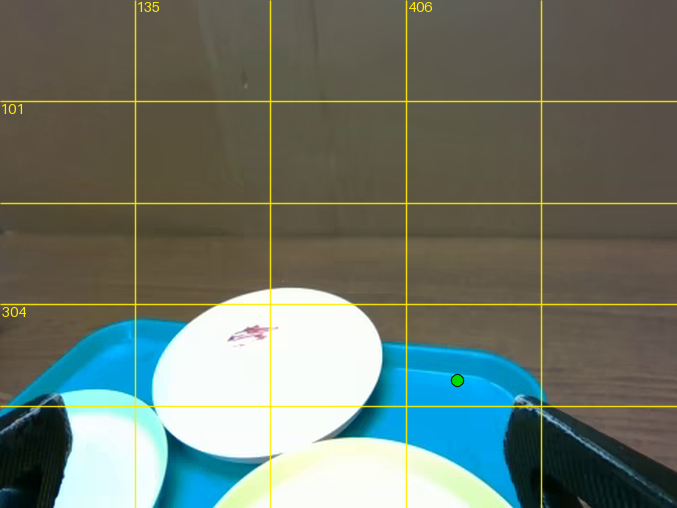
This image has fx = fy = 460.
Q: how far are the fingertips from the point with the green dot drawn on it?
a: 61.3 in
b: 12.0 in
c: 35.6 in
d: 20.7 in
b
